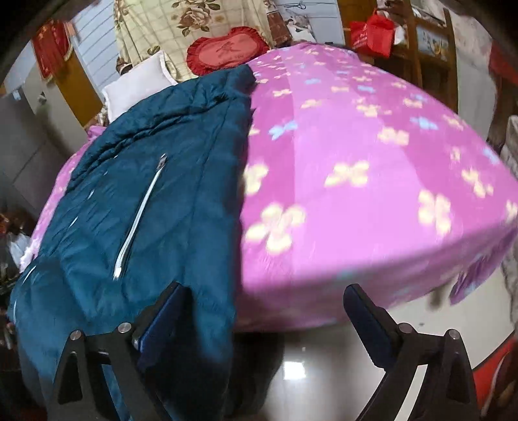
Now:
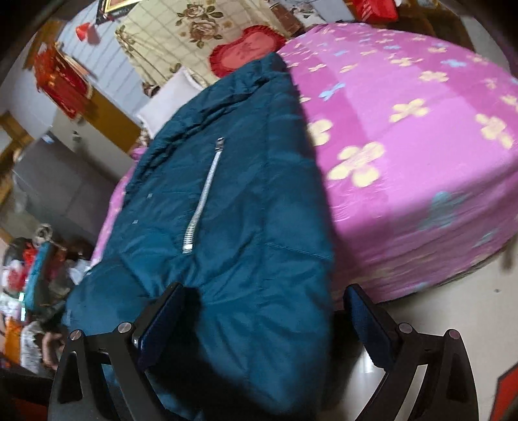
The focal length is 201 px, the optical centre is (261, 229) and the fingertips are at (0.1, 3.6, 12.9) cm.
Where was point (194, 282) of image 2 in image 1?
[121, 313]
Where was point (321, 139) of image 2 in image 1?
[253, 188]
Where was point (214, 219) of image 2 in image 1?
[142, 252]
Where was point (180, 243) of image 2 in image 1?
[111, 268]
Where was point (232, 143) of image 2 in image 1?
[172, 168]
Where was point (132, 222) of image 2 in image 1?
[73, 219]
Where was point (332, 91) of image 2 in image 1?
[283, 129]
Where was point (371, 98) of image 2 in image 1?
[317, 149]
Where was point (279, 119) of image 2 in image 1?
[219, 157]
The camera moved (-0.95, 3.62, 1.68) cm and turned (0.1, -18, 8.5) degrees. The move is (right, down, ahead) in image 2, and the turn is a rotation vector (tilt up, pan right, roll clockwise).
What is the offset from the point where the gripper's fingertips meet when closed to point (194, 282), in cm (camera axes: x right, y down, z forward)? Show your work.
Match in image 1: (121, 313)
Lens distortion: too large to triangulate
Depth by eye ≈ 11.5 cm
Right of the camera ≈ -4.1 cm
Down from the camera ≈ 3.3 cm
Offset = (right, down, depth) − fingertips = (-4.1, 3.3, 11.5) − (0.1, 3.6, 12.9) = (-4.2, -0.3, -1.4) cm
Between the fingers? maybe
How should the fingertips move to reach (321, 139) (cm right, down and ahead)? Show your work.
Match in image 1: (253, 188)
Lens distortion: too large to triangulate
Depth by eye ≈ 14.7 cm
Right of the camera ≈ 5.0 cm
Down from the camera ≈ -7.4 cm
Offset = (right, down, depth) − fingertips = (5.0, -7.4, 14.7) − (0.1, 3.6, 12.9) = (4.9, -11.0, 1.8) cm
Between the fingers? no
